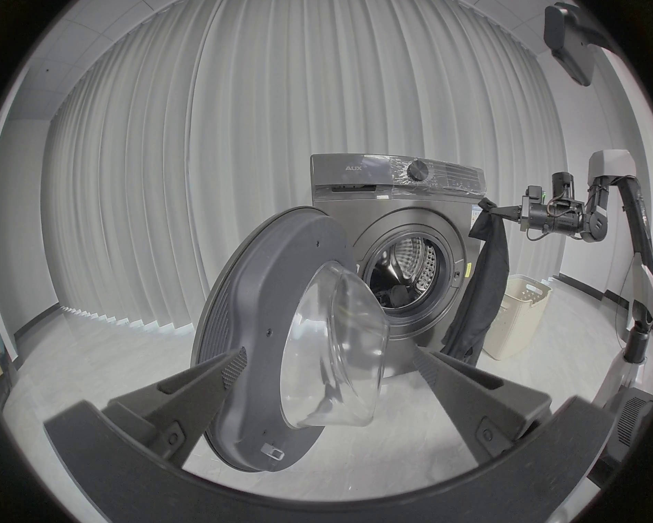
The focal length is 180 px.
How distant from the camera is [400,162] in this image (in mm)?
432

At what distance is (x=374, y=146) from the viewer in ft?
2.760

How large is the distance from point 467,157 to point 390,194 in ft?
2.984

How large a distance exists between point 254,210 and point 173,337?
1.016 m

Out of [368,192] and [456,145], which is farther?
[456,145]

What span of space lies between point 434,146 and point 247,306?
3.915ft

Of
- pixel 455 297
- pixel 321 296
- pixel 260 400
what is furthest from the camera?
pixel 455 297

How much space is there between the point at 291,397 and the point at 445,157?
1226 mm

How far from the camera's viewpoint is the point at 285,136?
0.781m

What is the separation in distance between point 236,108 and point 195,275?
3.004 feet

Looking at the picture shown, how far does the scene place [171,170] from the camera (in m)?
0.696

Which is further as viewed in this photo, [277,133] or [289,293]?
[277,133]

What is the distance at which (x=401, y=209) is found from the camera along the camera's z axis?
1.550 ft

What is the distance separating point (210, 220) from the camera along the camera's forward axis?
800 mm

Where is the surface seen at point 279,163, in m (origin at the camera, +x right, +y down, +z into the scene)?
(-0.232, -0.484, 0.794)

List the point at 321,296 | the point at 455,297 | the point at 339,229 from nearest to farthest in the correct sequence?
1. the point at 321,296
2. the point at 339,229
3. the point at 455,297

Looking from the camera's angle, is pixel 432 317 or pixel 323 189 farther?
pixel 432 317

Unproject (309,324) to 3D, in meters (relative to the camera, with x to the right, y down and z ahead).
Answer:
(-0.020, 0.075, 0.207)

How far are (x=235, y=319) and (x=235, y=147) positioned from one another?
90.5 centimetres

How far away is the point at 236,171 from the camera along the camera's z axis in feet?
2.458

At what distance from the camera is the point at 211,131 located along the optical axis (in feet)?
2.188

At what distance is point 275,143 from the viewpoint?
746mm

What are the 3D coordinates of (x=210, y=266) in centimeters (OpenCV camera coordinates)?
(-62.4, 2.9, 86.3)
